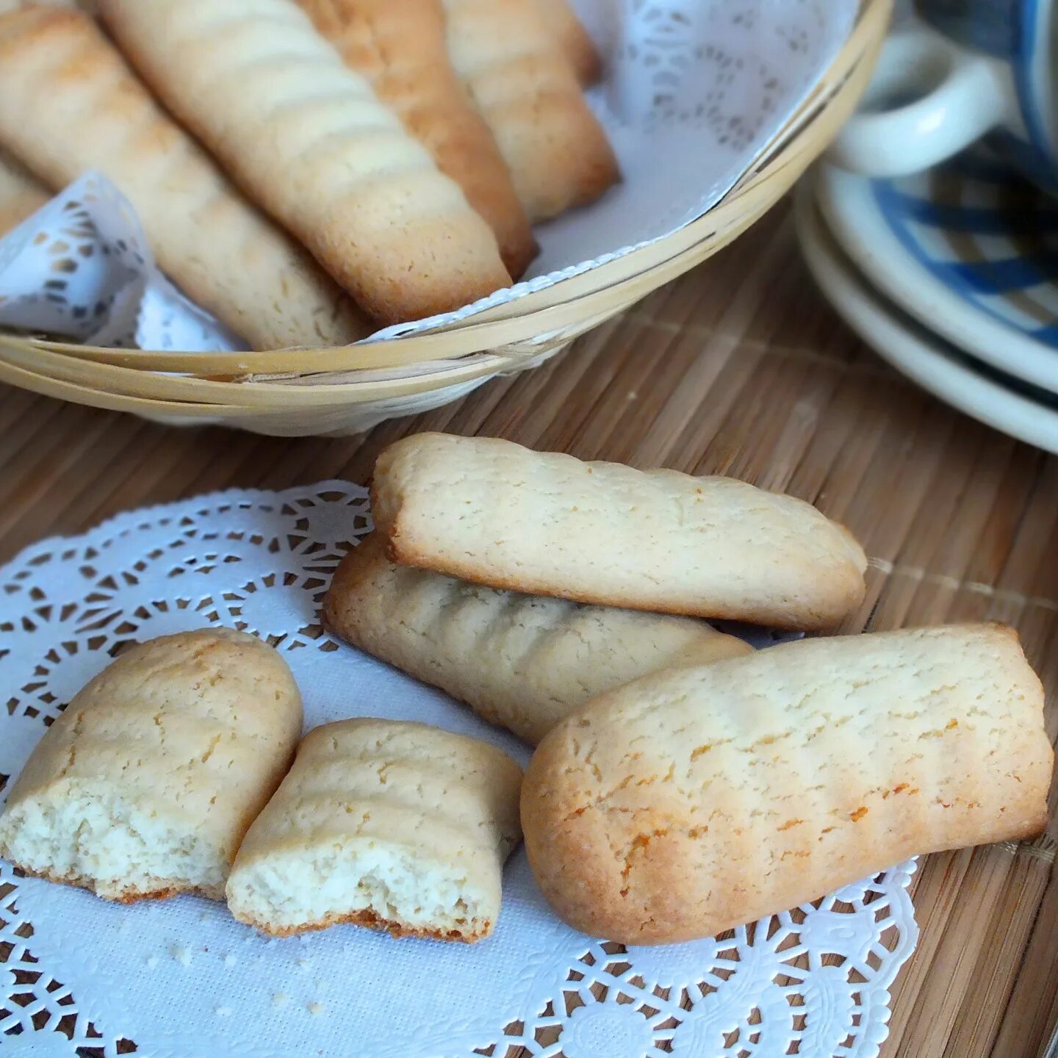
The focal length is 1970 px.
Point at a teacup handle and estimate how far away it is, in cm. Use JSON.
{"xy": [931, 109], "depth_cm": 36.0}
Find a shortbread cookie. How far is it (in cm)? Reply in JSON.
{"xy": [781, 777], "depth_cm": 30.0}
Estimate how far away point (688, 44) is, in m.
0.42
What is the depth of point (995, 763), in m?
0.31
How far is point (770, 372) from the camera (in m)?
0.41
